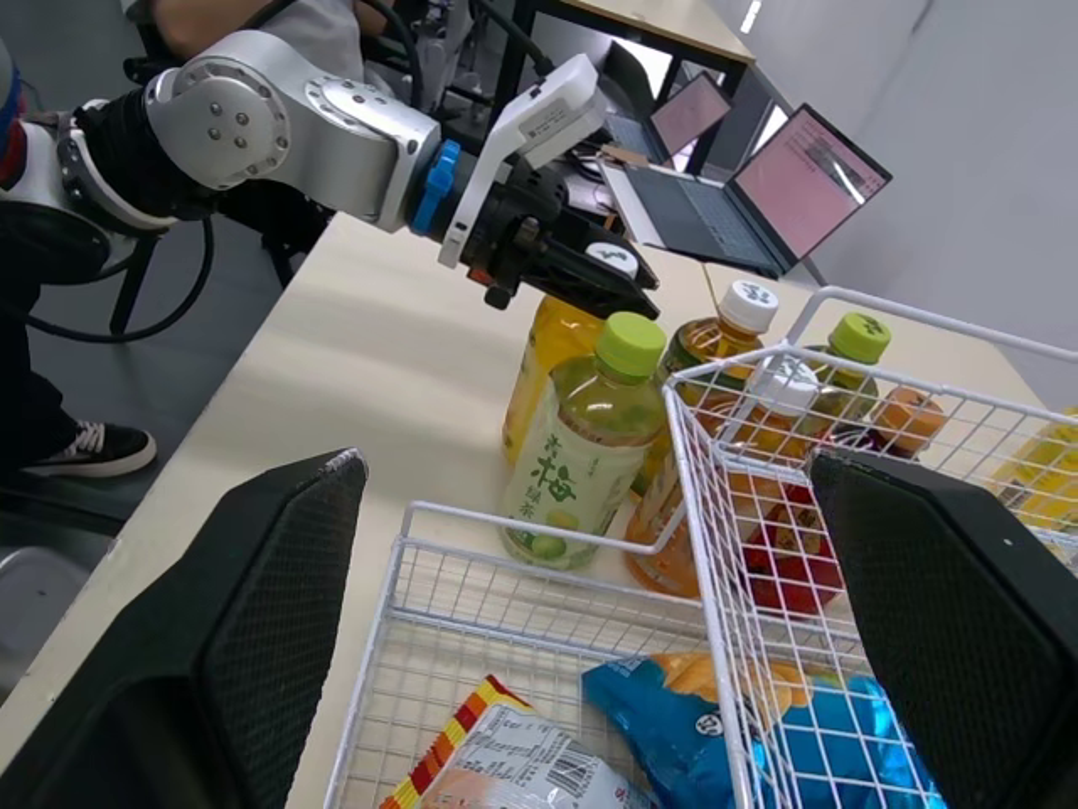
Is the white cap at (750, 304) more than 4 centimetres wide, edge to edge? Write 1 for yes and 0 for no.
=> 0
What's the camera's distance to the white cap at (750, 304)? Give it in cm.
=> 35.3 centimetres
